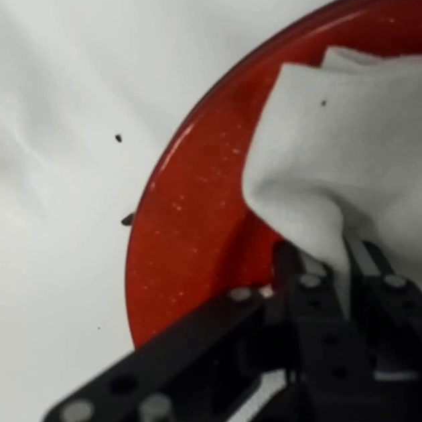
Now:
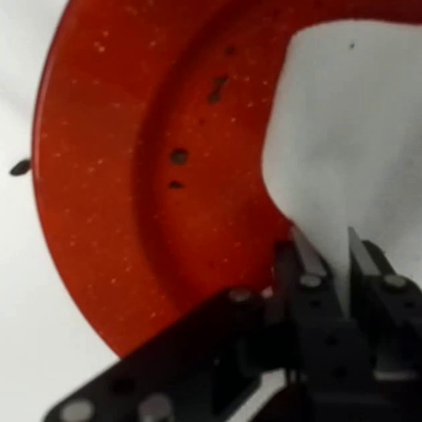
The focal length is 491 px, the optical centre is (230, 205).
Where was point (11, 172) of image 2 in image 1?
[122, 221]
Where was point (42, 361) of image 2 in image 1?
hidden
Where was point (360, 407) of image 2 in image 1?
on the gripper
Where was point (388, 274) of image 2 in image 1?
on the gripper
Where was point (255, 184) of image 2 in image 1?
hidden
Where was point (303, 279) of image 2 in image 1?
on the gripper
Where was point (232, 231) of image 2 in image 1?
hidden
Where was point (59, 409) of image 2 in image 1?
on the gripper
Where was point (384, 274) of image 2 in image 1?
on the gripper
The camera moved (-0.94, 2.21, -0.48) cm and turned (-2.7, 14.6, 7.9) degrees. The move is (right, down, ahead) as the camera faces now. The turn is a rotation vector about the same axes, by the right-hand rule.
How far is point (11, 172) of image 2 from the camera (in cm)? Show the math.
Match in image 1: (122, 221)
Lens distortion: small
Corrected for the turn = (122, 221) rotated by (2.7, -14.6, -7.9) degrees = (-18, 223)
Parallax in y = 223 − 172 = 51 px
Pixels from centre = 223 − 205 = 18 px
Depth = (focal length × move down − pixels from centre × move ahead) ÷ parallax = (491 × 2.21 − 18 × (-0.48)) ÷ 51 = (1085.11 − (-8.64)) ÷ 51 = 1093.75 ÷ 51 = 21.4 cm
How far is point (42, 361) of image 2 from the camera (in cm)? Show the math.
Match in image 1: hidden, so can't triangulate
Depth ≈ 27.3 cm
